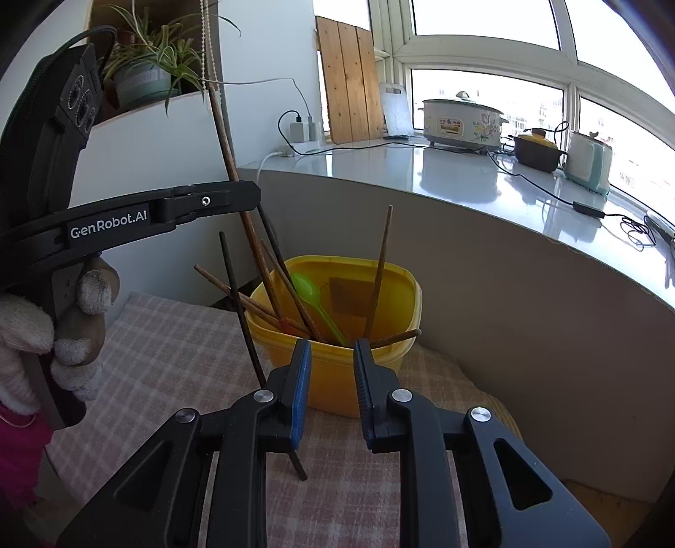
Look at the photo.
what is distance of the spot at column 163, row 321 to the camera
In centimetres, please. Estimated at 39.4cm.
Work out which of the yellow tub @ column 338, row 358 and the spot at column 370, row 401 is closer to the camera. The spot at column 370, row 401 is the nearer one.
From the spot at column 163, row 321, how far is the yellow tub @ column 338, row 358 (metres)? roughly 0.382m
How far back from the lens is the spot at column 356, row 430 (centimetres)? It's 24.2cm away.
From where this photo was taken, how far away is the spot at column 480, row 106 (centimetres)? Its depth is about 49.0cm.
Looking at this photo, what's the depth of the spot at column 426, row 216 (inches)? 11.2in from the camera.
